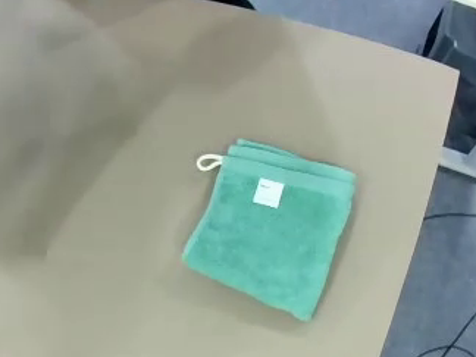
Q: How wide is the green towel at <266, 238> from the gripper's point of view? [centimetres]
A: 16.0 centimetres
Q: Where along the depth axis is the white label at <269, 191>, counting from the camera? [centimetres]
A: 64.6 centimetres
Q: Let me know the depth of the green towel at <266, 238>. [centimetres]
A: 63.0 centimetres
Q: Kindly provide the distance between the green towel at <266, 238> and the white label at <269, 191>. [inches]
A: 2.4 inches
